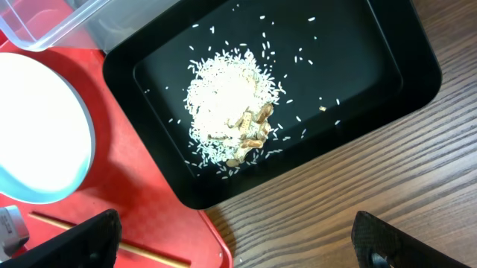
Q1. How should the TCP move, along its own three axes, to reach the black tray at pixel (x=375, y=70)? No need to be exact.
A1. 138 millimetres right, 29 millimetres up, 173 millimetres forward

